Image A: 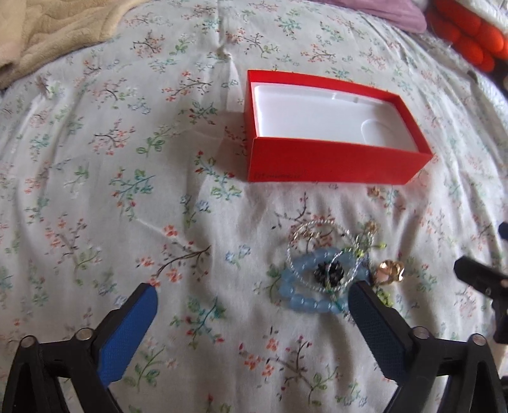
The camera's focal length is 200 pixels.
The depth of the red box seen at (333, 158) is 179 millimeters.
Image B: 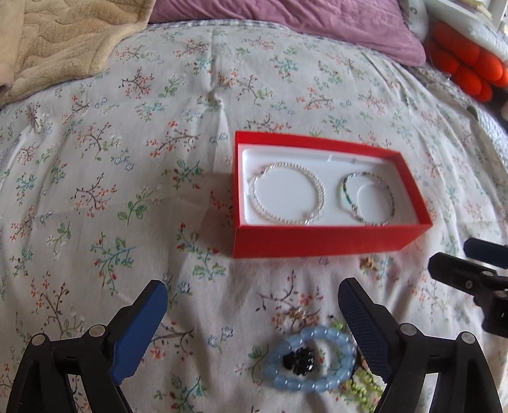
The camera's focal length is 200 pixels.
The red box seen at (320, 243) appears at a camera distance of 173 millimeters.
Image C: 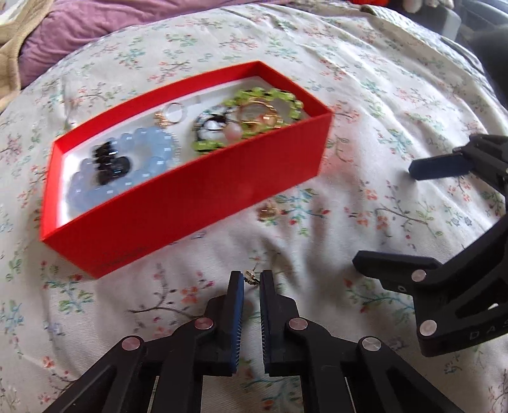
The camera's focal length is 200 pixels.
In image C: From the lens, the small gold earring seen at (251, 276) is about 129 millimeters away.
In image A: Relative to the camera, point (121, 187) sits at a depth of 187 millimeters.
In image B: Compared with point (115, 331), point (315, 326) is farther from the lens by 107 millimeters.
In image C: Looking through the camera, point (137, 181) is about 120 millimeters away.
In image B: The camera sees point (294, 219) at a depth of 179 millimeters.
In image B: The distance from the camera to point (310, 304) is 180 millimeters.
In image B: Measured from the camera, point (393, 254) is 211 millimeters away.
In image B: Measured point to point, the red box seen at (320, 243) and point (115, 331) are 150 millimeters apart.
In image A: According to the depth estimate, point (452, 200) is 218 millimeters from the camera.
